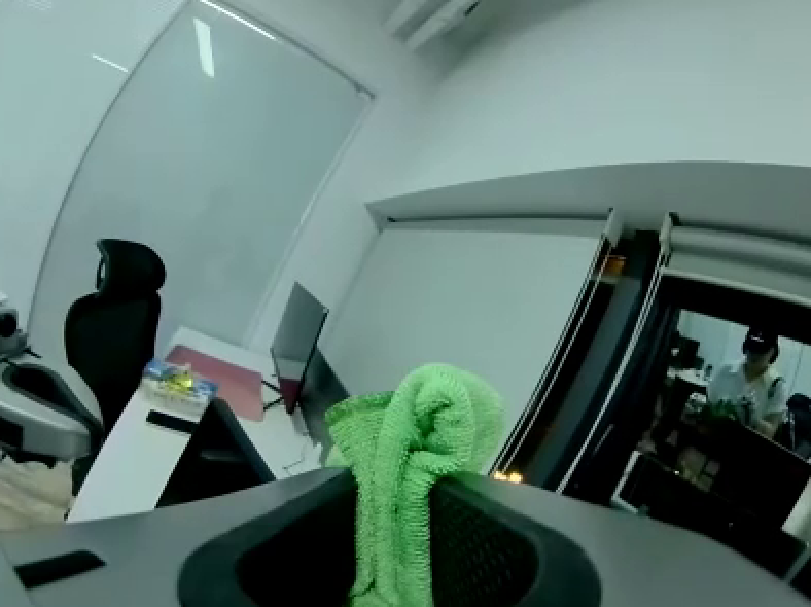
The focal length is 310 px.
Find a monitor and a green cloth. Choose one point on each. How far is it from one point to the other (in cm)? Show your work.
Monitor: pixel (305, 315), depth ≈ 107.5 cm
Green cloth: pixel (420, 433), depth ≈ 9.7 cm
Gap in the image plane ≈ 34.4 cm
Depth gap = 107.5 - 9.7 = 97.8 cm
Total distance = sqrt(gap in the image plane^2 + depth gap^2) = sqrt(34.4^2 + 97.8^2) = 103.7 cm
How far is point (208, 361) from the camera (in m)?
1.192
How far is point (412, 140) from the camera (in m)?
1.580
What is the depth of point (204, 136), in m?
1.239
